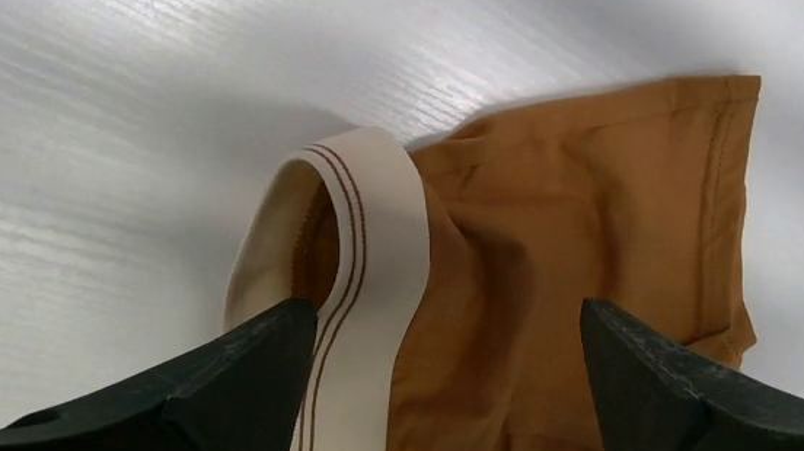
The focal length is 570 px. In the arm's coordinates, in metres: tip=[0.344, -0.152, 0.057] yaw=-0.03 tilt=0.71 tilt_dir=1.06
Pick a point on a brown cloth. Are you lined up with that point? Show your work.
Brown cloth: at (581, 268)
Going straight down, the gripper lands at: (401, 261)
Offset right in the image: about 0.068 m
Offset up in the image: about -0.010 m
Image right, in the arm's axes = (cos(yaw), sin(yaw)) = (cos(-0.03), sin(-0.03)) = (1.000, -0.030)
Image up, in the arm's axes = (-sin(yaw), cos(yaw)) = (0.030, 1.000)
Move = offset right * image right + offset up * image up = 0.068 * (1.000, -0.030) + (-0.010) * (0.030, 1.000) = (0.068, -0.012) m
Goal = tip + move = (0.344, -0.152) + (0.068, -0.012) = (0.412, -0.164) m
Length of the move = sqrt(0.068^2 + (-0.012)^2) = 0.069 m
Lined up (within 0.02 m)? 0.069 >= 0.02, so no
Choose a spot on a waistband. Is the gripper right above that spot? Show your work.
Waistband: at (370, 240)
Going straight down, the gripper lands at: (401, 261)
Offset right in the image: about -0.017 m
Offset up in the image: about 0.018 m
Image right, in the arm's axes = (cos(yaw), sin(yaw)) = (cos(-0.03), sin(-0.03)) = (1.000, -0.030)
Image up, in the arm's axes = (-sin(yaw), cos(yaw)) = (0.030, 1.000)
Move = offset right * image right + offset up * image up = -0.017 * (1.000, -0.030) + 0.018 * (0.030, 1.000) = (-0.016, 0.019) m
Goal = tip + move = (0.344, -0.152) + (-0.016, 0.019) = (0.328, -0.133) m
Length of the move = sqrt((-0.016)^2 + 0.019^2) = 0.025 m
Lined up (within 0.02 m)? 0.025 >= 0.02, so no
